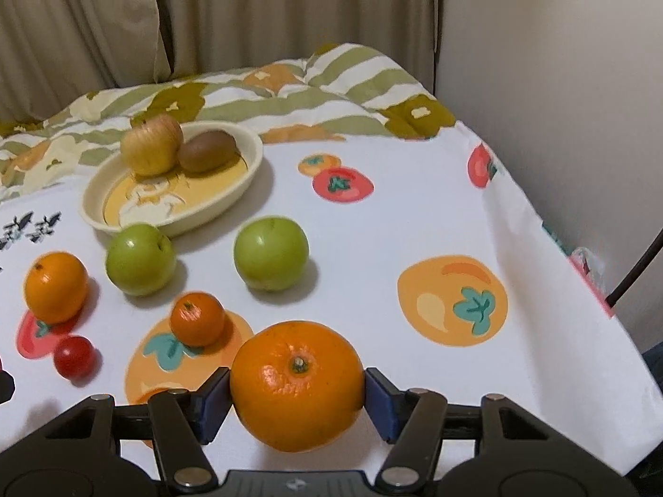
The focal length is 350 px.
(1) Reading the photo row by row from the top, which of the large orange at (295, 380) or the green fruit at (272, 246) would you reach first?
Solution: The green fruit
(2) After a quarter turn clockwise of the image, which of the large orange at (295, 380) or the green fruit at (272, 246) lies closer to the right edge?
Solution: The green fruit
